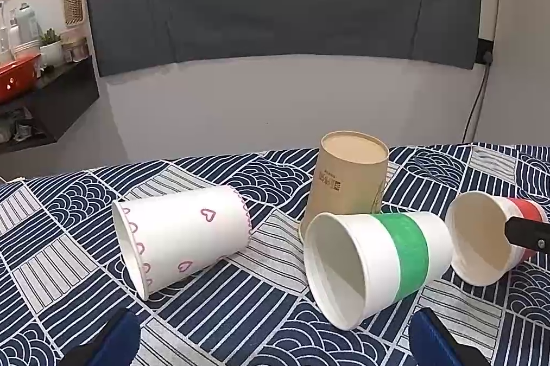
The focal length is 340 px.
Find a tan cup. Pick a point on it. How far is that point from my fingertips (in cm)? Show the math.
Where the fingertips would meet: pixel (270, 304), depth ≈ 13.1 cm
Tan cup: pixel (347, 182), depth ≈ 22.5 cm
Forward = object depth - fingertip depth = 22.5 - 13.1 = 9.4 cm
Right of the fingertips ≈ 5.3 cm
Down from the fingertips ≈ -5.9 cm
Distance = √(forward² + right² + down²) = √(9.4² + 5.3² + (-5.9)²) = 12.3 cm
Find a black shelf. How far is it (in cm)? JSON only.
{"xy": [2, 120], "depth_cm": 63.1}
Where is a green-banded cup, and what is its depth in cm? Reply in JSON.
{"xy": [374, 263], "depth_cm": 17.9}
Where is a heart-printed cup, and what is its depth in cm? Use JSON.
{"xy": [182, 239], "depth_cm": 21.3}
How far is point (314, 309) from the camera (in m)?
0.227
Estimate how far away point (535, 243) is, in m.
0.155
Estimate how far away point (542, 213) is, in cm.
22.5
